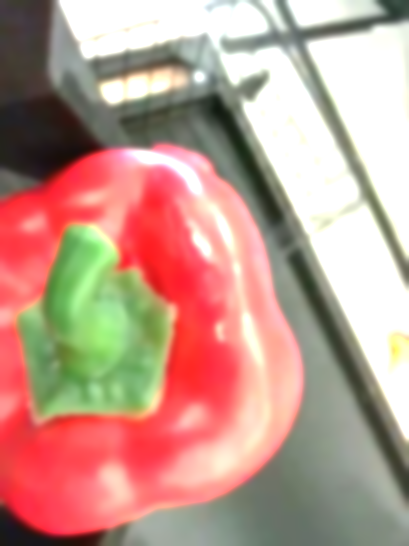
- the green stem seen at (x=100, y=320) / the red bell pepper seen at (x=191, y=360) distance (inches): 0.7
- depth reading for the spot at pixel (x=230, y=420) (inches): 2.6
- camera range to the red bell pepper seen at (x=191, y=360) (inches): 2.7
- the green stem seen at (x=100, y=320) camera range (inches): 2.6
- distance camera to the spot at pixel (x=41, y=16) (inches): 1.8
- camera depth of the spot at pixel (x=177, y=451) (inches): 2.5
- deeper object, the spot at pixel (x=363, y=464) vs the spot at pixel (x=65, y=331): spot at pixel (x=363, y=464)
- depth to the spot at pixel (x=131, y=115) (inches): 16.3
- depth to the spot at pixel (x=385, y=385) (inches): 18.3
